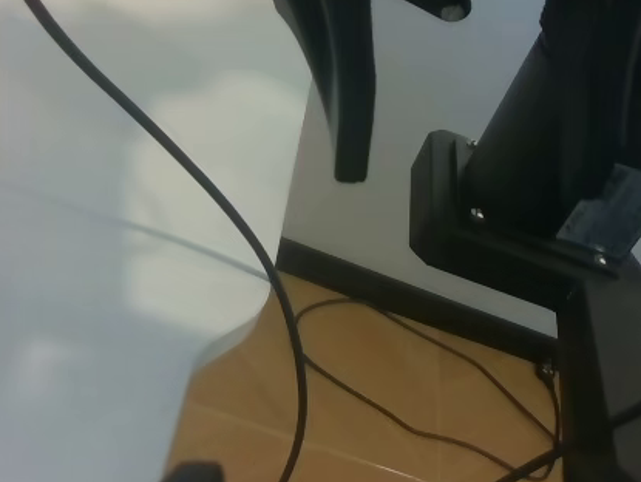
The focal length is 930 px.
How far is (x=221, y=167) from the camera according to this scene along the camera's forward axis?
1.613ft

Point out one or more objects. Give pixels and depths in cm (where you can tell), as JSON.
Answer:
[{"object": "black cable", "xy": [170, 149]}, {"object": "wooden floor", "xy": [369, 413], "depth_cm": 172.1}]

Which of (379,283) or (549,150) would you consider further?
(379,283)

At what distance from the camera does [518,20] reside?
1.405 m

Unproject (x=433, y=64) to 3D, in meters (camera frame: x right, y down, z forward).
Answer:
(0.177, -0.278, 1.470)

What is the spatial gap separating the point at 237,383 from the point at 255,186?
45.62 inches

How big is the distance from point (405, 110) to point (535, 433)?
768mm

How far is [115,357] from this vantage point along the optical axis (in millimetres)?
358

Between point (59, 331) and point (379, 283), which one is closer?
point (59, 331)

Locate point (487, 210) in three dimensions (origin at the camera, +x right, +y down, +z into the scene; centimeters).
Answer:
(10.3, -1.9, 57.6)

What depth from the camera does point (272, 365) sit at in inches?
66.13

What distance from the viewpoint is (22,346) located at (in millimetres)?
345

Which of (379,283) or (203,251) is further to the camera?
(379,283)

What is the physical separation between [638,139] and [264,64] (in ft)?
0.763

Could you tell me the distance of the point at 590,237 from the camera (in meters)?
0.582

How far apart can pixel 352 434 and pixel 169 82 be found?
1219 mm

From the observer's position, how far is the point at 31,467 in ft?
1.018

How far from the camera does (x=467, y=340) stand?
6.606 feet
